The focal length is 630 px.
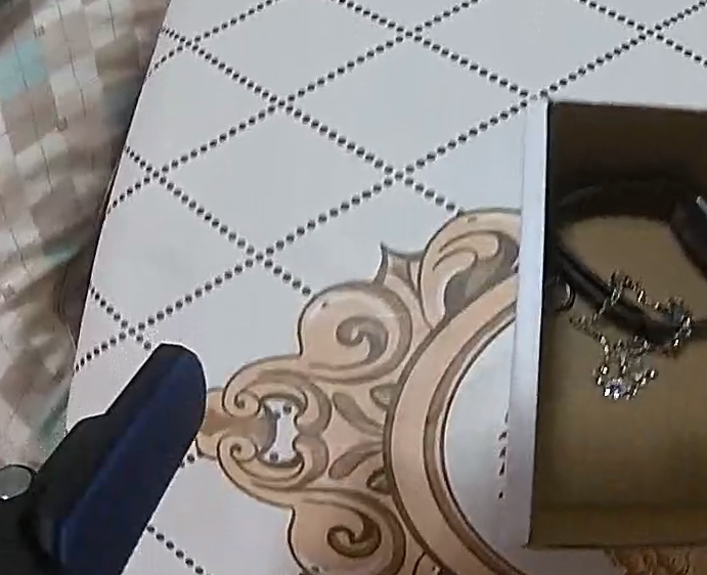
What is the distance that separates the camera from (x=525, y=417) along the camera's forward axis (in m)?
0.14

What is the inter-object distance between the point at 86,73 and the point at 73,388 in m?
0.16

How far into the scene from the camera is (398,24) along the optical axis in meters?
0.26

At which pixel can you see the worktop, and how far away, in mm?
[351, 44], 260 mm

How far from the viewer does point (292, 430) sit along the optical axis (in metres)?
0.23

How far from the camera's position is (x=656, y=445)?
0.20 m

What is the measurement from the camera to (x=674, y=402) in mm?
196

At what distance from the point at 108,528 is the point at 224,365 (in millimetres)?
155

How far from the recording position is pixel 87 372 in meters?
0.25

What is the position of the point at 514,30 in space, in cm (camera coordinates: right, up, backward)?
(6.7, 10.9, -24.5)

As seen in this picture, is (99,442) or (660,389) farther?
(660,389)

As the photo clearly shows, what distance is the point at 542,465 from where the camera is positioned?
20.2 cm

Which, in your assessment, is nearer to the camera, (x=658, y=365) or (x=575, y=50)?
(x=658, y=365)

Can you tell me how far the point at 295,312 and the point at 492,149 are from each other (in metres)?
0.10

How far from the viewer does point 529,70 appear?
0.785ft

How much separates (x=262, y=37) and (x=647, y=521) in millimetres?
249

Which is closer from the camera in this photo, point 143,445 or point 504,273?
point 143,445

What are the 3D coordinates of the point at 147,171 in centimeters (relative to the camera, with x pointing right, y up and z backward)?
(-9.2, 4.8, -26.4)
